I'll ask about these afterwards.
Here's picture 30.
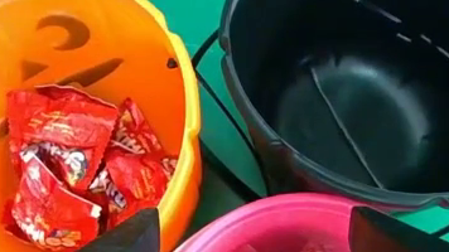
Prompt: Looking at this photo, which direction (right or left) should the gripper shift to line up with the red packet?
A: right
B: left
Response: B

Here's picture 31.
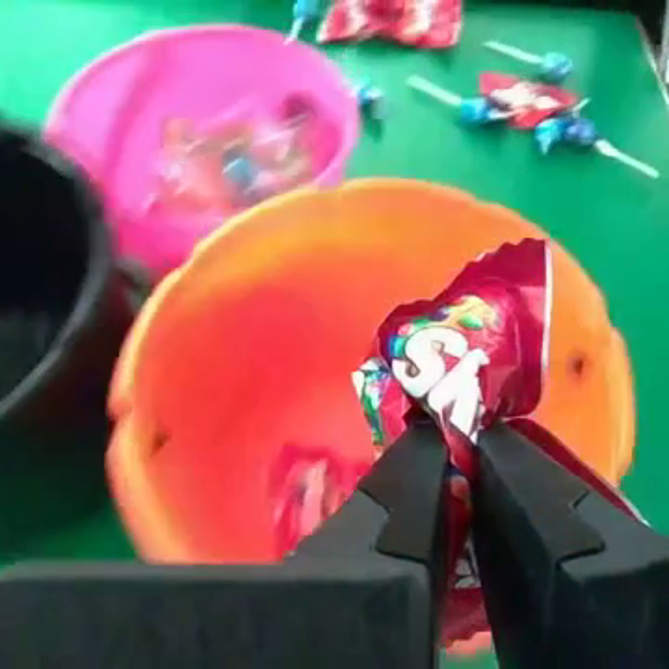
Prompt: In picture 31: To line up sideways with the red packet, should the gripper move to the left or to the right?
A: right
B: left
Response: A

